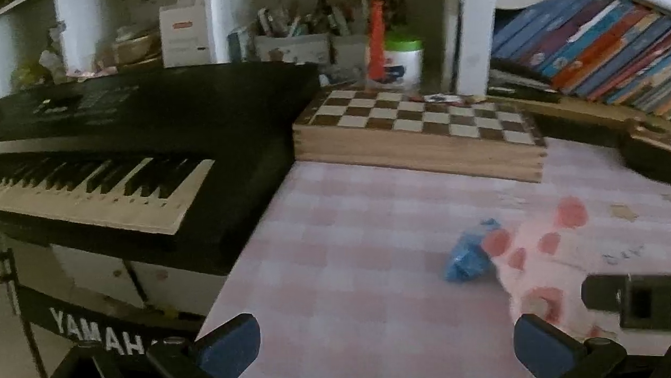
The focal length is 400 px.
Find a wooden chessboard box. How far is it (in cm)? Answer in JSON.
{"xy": [354, 128], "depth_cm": 42.1}
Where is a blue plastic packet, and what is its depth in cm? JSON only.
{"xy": [468, 262], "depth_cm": 29.2}
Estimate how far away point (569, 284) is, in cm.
22.3
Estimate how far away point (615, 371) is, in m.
0.076
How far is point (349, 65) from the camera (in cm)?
67.6
